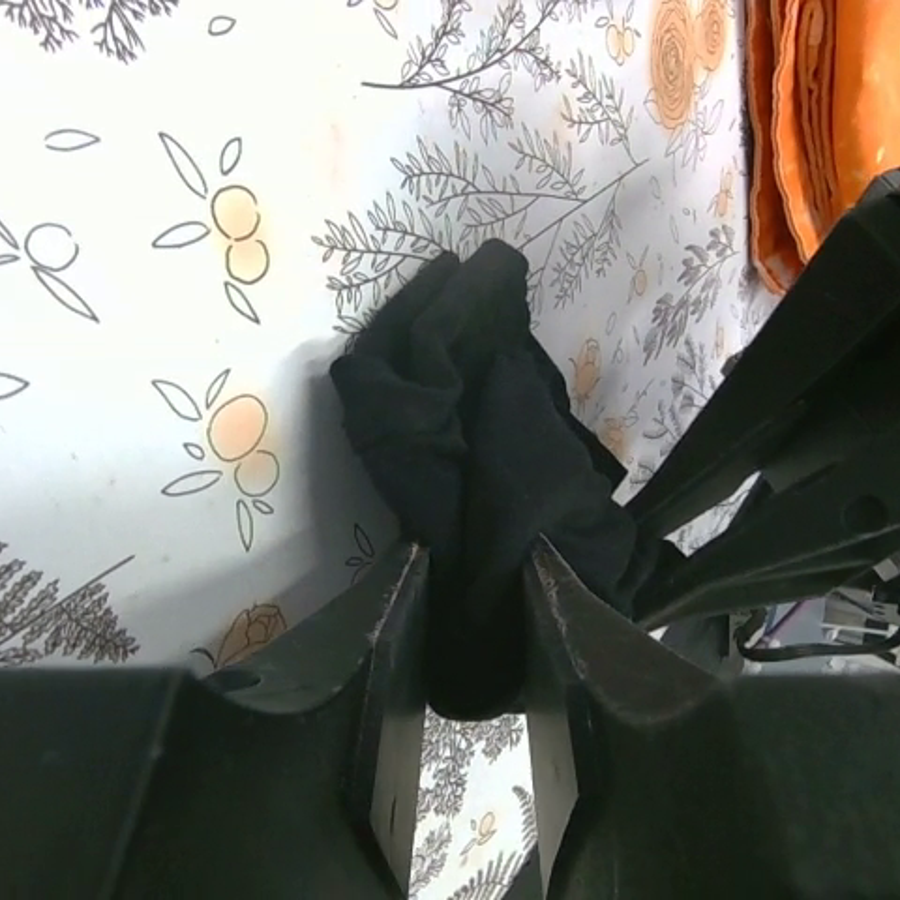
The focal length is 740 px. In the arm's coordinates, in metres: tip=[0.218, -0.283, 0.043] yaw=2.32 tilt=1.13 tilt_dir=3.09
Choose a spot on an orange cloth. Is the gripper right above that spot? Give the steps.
Orange cloth: at (835, 66)
Where the gripper would land: (373, 524)
Offset right in the image ≈ 0.251 m
Offset up in the image ≈ 0.152 m
Image right, in the arm's axes = (cos(yaw), sin(yaw)) = (cos(2.32), sin(2.32)) = (-0.681, 0.732)
Image up, in the arm's axes = (-sin(yaw), cos(yaw)) = (-0.732, -0.681)
Move = offset right · image right + offset up · image up = 0.251 · (-0.681, 0.732) + 0.152 · (-0.732, -0.681) = (-0.282, 0.080) m
Goal = tip + move = (0.218, -0.283) + (-0.282, 0.080) = (-0.064, -0.203) m
Length of the move = √((-0.282)² + 0.080²) = 0.293 m
Lined up (within 0.02 m)? 0.293 ≥ 0.02, so no
